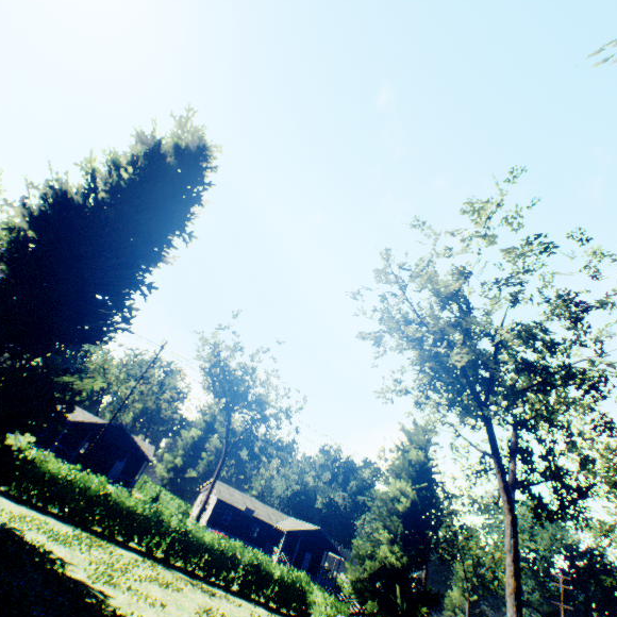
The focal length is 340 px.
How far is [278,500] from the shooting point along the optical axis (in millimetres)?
75722

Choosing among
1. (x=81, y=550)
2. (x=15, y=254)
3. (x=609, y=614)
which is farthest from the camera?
(x=609, y=614)

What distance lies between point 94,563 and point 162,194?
1632 cm

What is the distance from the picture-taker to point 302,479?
71672 mm

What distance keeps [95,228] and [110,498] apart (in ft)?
48.4

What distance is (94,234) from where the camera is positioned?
14.5 m

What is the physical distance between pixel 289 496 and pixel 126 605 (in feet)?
219

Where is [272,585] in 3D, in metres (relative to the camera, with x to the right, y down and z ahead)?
(-2.21, 17.12, 21.52)

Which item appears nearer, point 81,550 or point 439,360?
point 81,550

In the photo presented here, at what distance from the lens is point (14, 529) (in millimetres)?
12585

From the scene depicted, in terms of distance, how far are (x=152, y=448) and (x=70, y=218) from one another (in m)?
44.8

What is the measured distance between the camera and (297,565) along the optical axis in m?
53.8

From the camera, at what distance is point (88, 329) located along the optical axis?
14654 mm

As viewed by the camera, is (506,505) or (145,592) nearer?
(145,592)

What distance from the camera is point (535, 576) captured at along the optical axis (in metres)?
81.0

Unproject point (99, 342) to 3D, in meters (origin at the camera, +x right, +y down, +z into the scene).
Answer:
(-10.04, 1.57, 16.16)

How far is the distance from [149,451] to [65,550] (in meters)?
38.8

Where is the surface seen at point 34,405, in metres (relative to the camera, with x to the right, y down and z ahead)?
(-9.88, 3.48, 12.14)

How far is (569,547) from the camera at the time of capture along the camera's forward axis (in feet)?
265

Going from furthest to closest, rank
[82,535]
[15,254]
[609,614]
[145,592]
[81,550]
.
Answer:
[609,614]
[82,535]
[81,550]
[145,592]
[15,254]

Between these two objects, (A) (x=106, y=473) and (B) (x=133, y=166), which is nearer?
(B) (x=133, y=166)

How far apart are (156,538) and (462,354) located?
20.3 metres

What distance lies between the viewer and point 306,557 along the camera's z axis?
5492 centimetres
